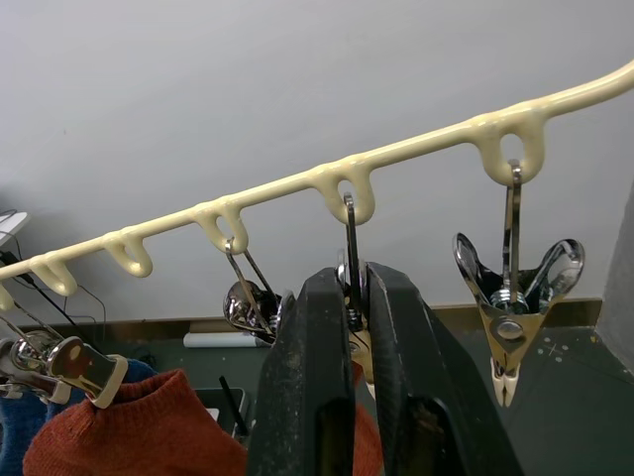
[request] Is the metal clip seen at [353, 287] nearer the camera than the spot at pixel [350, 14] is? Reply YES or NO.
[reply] YES
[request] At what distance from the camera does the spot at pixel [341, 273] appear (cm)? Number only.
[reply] 10.2
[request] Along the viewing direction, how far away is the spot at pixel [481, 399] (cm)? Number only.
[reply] 6.3
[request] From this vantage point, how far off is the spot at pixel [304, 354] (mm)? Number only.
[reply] 67
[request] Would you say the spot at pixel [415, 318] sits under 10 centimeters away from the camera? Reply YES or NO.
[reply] YES
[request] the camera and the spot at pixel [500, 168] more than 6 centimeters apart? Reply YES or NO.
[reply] YES
